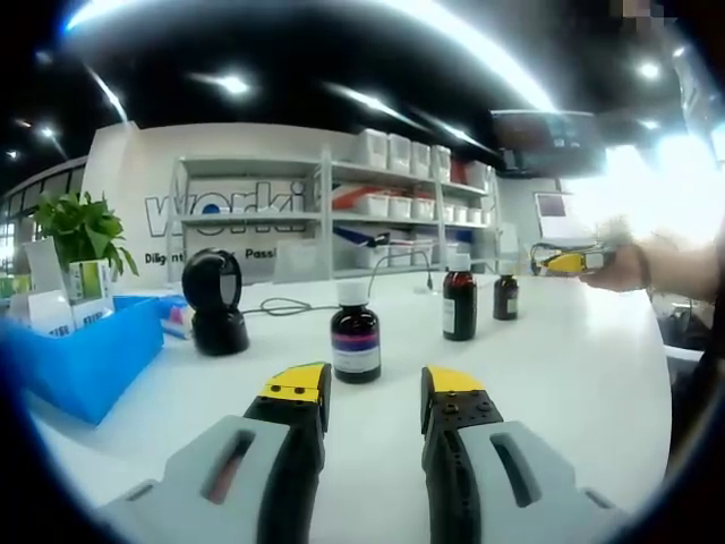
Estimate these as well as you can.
Q1. Depth of the spot at pixel x=382, y=105 from the viewer? [feet] Just the number.
A1. 9.0

Q2. Which is the closer of the two, the spot at pixel x=421, y=328 or the spot at pixel x=310, y=234?
A2. spot at pixel x=421, y=328

Q3. Tell me the distance between the camera and the spot at pixel x=283, y=222. [feet] Just the number.
A3. 8.3

Q4. Is the spot at pixel x=196, y=229 more than 5 ft from where the picture was taken?
A4. Yes

Q5. Straight-line distance, the spot at pixel x=421, y=328 to the spot at pixel x=196, y=229? [feet] Just the number.
A5. 8.3

